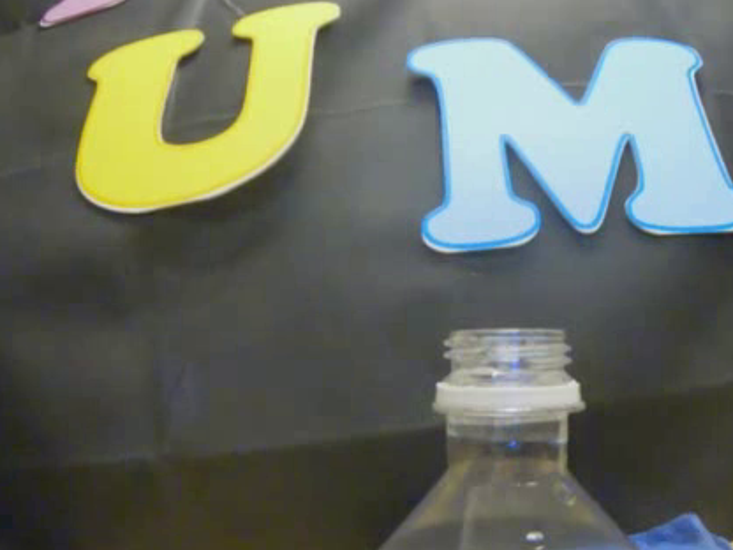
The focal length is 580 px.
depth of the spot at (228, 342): 0.581 m
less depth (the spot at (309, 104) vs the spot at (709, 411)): the spot at (709, 411)
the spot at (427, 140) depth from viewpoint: 0.616 m
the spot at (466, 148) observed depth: 0.606 m
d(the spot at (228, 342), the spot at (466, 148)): 0.346 m
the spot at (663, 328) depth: 0.527 m
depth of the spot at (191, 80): 0.687 m
